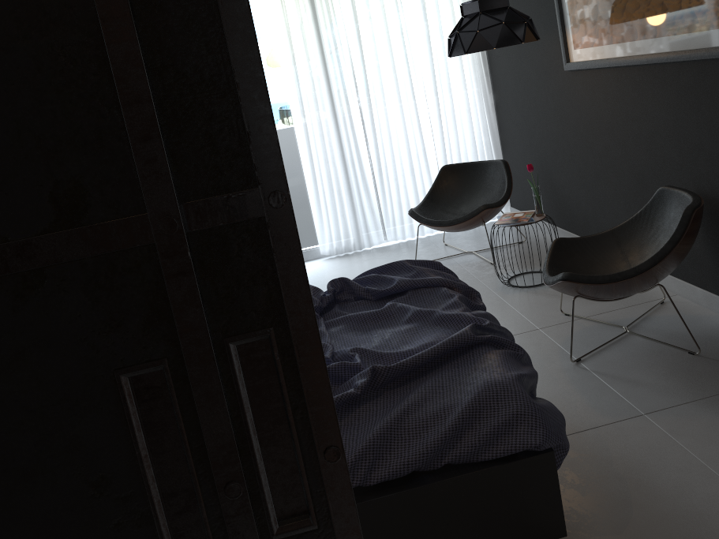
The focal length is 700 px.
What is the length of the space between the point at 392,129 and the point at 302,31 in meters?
1.18

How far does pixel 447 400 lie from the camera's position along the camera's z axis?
2.30 metres

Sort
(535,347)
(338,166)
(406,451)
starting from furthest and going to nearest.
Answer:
(338,166)
(535,347)
(406,451)

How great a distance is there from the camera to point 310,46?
234 inches

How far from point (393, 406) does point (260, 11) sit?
457cm

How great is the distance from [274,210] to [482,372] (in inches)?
65.8

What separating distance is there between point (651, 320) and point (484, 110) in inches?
123

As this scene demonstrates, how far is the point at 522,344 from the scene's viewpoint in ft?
12.5

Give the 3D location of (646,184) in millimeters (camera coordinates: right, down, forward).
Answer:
(1695, -501, 4066)

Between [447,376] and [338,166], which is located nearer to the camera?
[447,376]

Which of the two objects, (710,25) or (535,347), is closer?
(710,25)

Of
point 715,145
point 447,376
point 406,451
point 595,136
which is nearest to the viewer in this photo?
point 406,451

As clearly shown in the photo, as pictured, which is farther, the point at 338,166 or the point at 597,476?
the point at 338,166

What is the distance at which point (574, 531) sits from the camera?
7.72 feet

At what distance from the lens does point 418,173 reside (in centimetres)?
635

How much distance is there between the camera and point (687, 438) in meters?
2.71

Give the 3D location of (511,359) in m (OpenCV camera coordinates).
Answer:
(0.54, 0.32, 2.53)

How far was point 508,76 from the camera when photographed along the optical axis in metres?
5.79

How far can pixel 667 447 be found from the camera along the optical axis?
8.78 ft

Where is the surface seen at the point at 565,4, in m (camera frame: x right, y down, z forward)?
(1.36, -1.75, 4.46)

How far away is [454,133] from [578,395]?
11.8ft

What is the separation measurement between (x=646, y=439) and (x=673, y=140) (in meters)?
1.74

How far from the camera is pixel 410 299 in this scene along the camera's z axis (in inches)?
122
